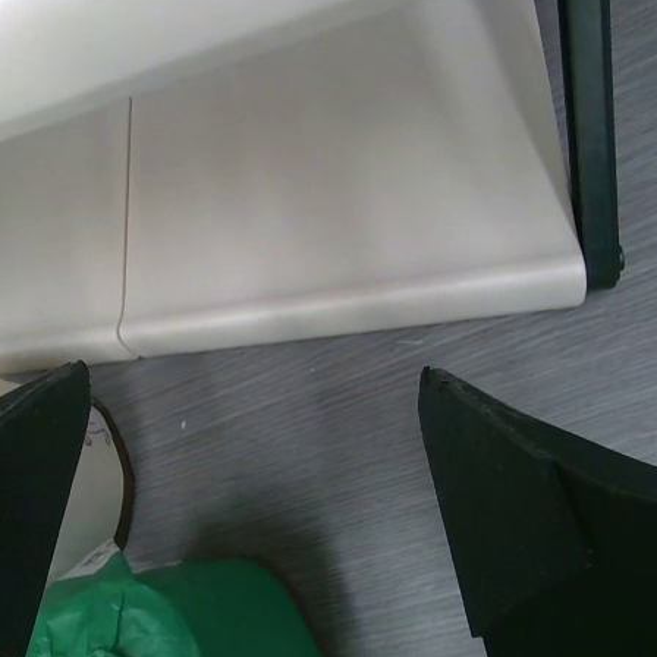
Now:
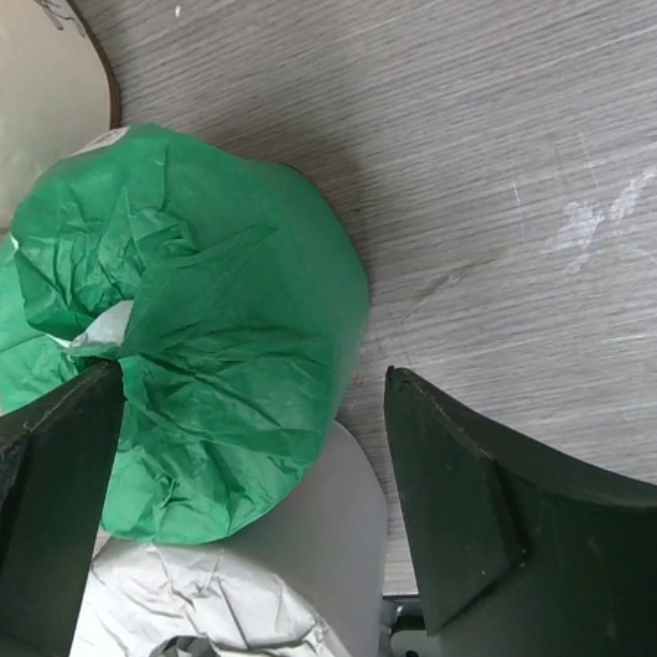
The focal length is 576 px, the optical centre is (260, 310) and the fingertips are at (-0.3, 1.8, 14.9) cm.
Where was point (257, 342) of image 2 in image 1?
out of view
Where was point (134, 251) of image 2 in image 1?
out of view
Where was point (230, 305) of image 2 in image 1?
out of view
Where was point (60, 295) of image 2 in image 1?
out of view
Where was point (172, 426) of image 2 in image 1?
out of view
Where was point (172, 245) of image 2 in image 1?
out of view
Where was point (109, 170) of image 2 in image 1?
[78, 609]
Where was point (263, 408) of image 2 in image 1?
out of view
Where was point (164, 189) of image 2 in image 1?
[117, 631]
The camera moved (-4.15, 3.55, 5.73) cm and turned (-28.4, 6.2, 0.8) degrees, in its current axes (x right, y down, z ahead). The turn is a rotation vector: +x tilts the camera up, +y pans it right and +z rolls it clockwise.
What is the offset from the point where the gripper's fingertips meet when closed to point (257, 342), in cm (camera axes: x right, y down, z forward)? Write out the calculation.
Match in image 1: out of view, so can't triangulate
Depth by eye ≈ 14.5 cm
Right of the camera = (x - centre x) * depth / focal length = (257 - 260) * 14.5 / 576 = -0.1 cm
Down from the camera = (y - centre y) * depth / focal length = (342 - 310) * 14.5 / 576 = 0.8 cm
Offset = (right, down, depth) - fingertips = (-0.1, 0.8, 14.5) - (-0.3, 1.8, 14.9) = (0.2, -1.0, -0.4) cm
Would closing now pinch that exact spot? yes
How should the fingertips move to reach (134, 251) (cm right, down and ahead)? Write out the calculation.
Match in image 1: out of view, so can't triangulate
Depth by eye ≈ 14.3 cm
Right of the camera = (x - centre x) * depth / focal length = (134 - 260) * 14.3 / 576 = -3.1 cm
Down from the camera = (y - centre y) * depth / focal length = (251 - 310) * 14.3 / 576 = -1.5 cm
Offset = (right, down, depth) - fingertips = (-3.1, -1.5, 14.3) - (-0.3, 1.8, 14.9) = (-2.8, -3.3, -0.6) cm
Would closing now pinch that exact spot? no
